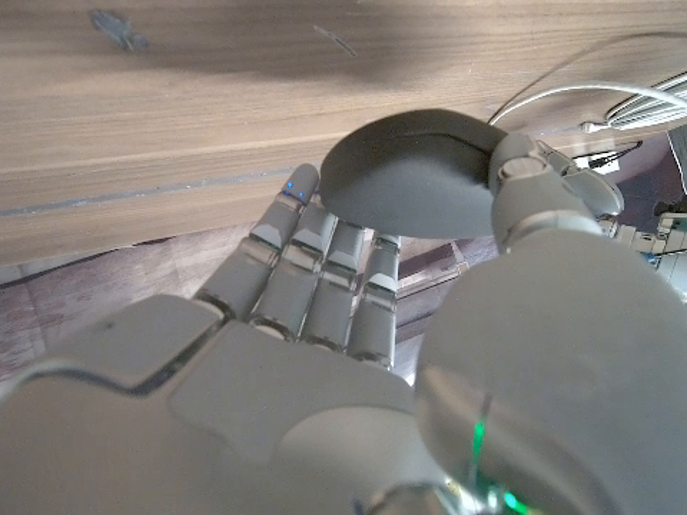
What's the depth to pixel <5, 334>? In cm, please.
51.3 centimetres.

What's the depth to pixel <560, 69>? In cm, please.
28.2 centimetres.

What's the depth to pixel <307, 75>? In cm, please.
20.2 centimetres.

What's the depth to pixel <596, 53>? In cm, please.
27.1 centimetres.

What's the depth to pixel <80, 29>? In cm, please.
13.4 centimetres.

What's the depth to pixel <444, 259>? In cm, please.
68.9 centimetres.

